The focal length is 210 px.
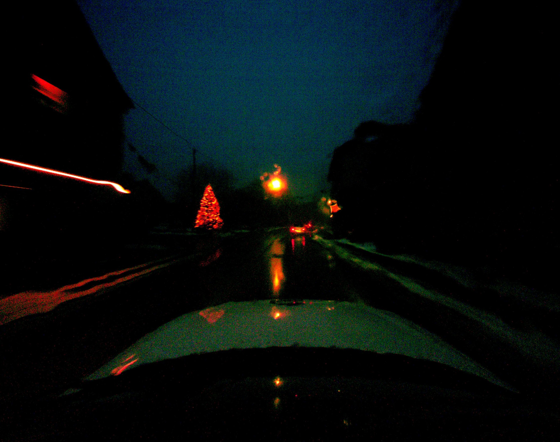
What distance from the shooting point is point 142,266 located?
608 cm

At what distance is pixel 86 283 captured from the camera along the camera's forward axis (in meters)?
4.69

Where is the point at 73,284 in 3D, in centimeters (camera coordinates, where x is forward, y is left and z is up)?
(461, 464, -140)

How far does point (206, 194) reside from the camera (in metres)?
22.6

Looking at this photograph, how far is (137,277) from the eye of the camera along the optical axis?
539 centimetres

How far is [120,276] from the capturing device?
5258 millimetres

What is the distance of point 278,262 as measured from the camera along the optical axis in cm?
766

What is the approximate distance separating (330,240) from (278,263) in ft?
29.4

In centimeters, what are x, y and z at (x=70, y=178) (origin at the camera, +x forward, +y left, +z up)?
(482, 491, 95)

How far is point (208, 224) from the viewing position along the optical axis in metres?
22.0

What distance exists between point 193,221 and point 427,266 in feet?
80.2

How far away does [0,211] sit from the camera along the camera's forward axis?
441 centimetres

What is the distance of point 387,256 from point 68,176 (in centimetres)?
986

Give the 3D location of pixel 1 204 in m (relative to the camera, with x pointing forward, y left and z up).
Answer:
(4.43, 5.98, 0.32)

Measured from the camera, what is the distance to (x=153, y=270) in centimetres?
602
